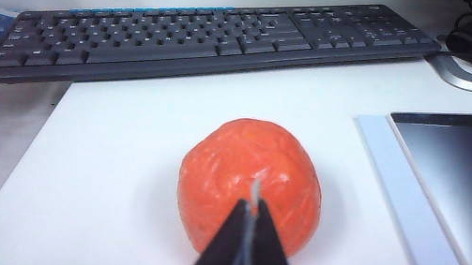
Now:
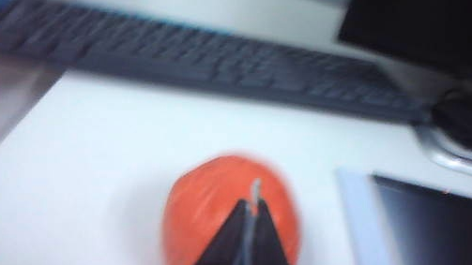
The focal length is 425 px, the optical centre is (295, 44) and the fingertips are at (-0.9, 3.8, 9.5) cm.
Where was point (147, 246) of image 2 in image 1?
[172, 227]
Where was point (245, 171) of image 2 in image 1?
[249, 133]
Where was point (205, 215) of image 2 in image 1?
[215, 181]
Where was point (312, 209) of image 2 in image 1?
[335, 158]
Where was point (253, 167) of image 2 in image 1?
[258, 127]
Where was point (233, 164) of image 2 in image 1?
[236, 128]
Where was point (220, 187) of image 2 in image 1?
[226, 152]
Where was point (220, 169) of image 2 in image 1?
[224, 136]
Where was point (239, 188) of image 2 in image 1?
[245, 150]
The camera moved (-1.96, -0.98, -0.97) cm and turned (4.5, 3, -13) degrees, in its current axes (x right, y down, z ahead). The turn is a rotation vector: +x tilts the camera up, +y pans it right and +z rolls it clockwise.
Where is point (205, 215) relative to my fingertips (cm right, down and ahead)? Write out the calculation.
Same point in image 1: (215, 181)
Lens distortion: small
Corrected for the turn = (215, 181) rotated by (-4.5, -3, 13) degrees = (155, 195)
Parallax in x = 155 - 205 = -50 px
Pixels from centre = 155 - 295 = -140 px
Depth = (focal length * move right - pixels from centre * move ahead) / parallax = (425 * (-1.96) - (-140) * (-0.97)) / (-50) = (-833 - 135.8) / (-50) = -968.8 / (-50) = 19.4 cm
Right of the camera = (x - centre x) * depth / focal length = (205 - 295) * 19.4 / 425 = -4.1 cm
Down from the camera = (y - centre y) * depth / focal length = (215 - 44) * 19.4 / 425 = 7.8 cm
From the fingertips = (right, down, depth) - fingertips = (-4.1, 7.8, 19.4) - (-0.9, 3.8, 9.5) = (-3.2, 4.0, 9.9) cm
If I closed now, would that point be between the fingertips? no
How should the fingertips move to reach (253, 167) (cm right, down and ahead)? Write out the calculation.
Same point in image 1: (258, 127)
Lens distortion: small
Corrected for the turn = (258, 127) rotated by (-4.5, -3, 13) degrees = (213, 149)
Parallax in x = 213 - 253 = -40 px
Pixels from centre = 213 - 295 = -82 px
Depth = (focal length * move right - pixels from centre * move ahead) / parallax = (425 * (-1.96) - (-82) * (-0.97)) / (-40) = (-833 - 79.54) / (-40) = -912.54 / (-40) = 22.8 cm
Right of the camera = (x - centre x) * depth / focal length = (253 - 295) * 22.8 / 425 = -2.3 cm
Down from the camera = (y - centre y) * depth / focal length = (167 - 44) * 22.8 / 425 = 6.6 cm
From the fingertips = (right, down, depth) - fingertips = (-2.3, 6.6, 22.8) - (-0.9, 3.8, 9.5) = (-1.4, 2.8, 13.3) cm
If I closed now, would that point be between the fingertips? no
